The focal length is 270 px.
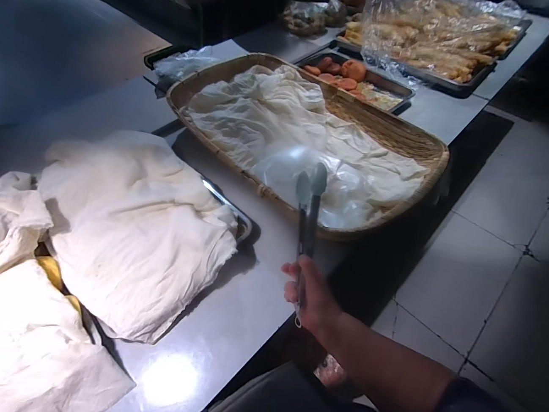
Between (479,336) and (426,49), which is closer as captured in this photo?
(426,49)

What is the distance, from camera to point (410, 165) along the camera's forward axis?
2.806 feet

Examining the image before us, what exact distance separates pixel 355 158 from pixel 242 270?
0.536 meters

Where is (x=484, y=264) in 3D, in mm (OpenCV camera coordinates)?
(1336, 371, 1691)

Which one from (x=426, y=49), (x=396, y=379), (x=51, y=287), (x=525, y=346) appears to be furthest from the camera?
(x=525, y=346)

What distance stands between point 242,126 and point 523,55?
1515 millimetres

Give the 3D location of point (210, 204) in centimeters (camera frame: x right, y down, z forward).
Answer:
(-17.5, -0.3, 72.8)

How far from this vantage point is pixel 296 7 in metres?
1.447

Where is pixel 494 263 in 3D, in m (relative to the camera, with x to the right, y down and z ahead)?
(1.386, 0.364, 1.673)

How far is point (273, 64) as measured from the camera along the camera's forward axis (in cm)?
111.5

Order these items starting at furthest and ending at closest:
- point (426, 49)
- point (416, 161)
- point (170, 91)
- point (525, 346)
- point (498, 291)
1. point (498, 291)
2. point (525, 346)
3. point (426, 49)
4. point (170, 91)
5. point (416, 161)

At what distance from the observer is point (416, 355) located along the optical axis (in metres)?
0.379

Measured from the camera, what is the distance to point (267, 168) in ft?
2.629

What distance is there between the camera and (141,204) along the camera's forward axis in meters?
0.722

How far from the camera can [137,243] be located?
66.1 cm

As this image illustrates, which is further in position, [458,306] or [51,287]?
[458,306]

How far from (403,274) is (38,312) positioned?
1694mm

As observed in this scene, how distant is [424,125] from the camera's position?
1.110 metres

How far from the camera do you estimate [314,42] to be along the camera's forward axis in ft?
4.828

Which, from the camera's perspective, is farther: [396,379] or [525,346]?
[525,346]

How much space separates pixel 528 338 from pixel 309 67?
179.5 cm

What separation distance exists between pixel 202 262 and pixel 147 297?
138 mm

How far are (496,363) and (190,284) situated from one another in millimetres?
1662
